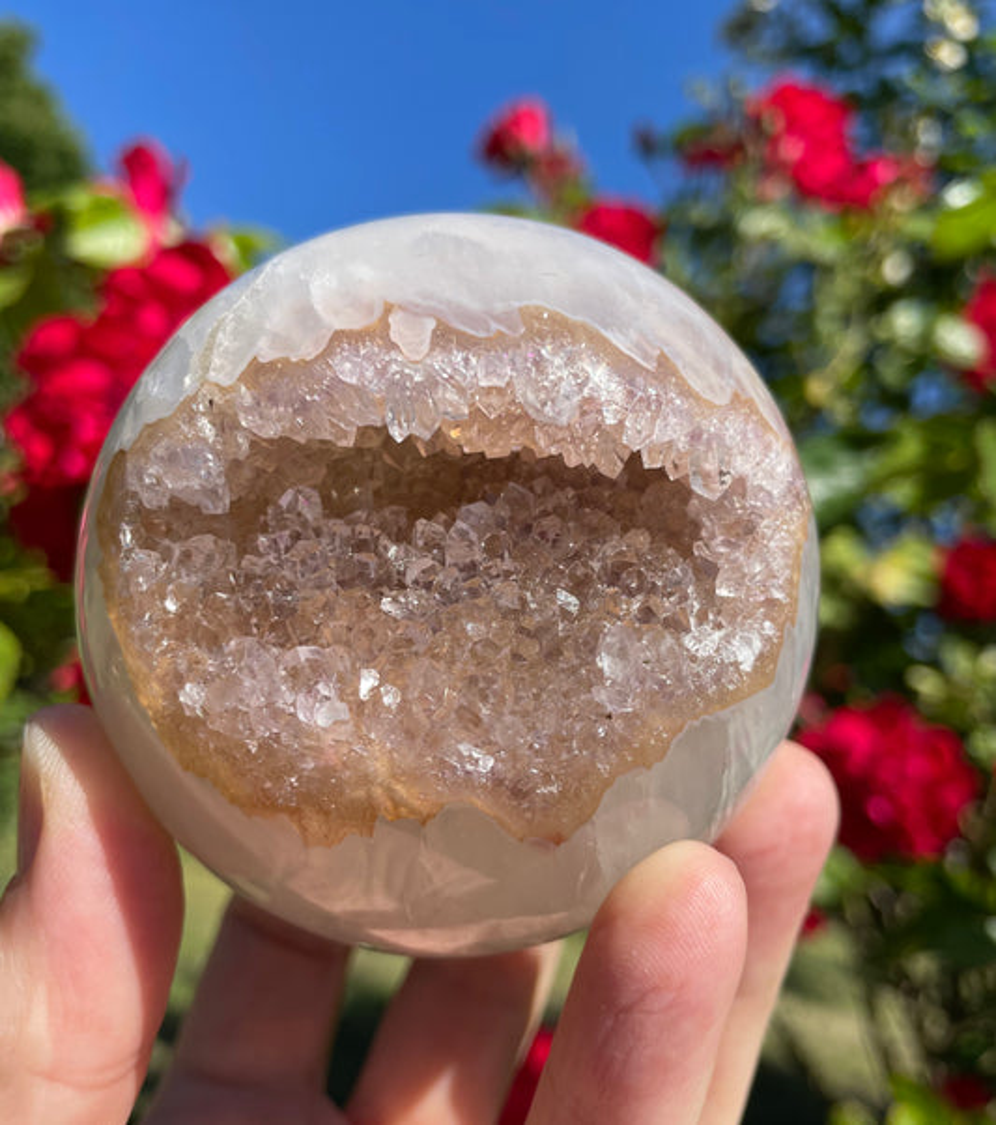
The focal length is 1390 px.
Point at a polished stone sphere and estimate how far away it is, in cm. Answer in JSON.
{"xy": [443, 580], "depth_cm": 14.0}
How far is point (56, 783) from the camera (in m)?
0.148
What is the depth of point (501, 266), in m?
0.144
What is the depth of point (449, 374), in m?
0.140
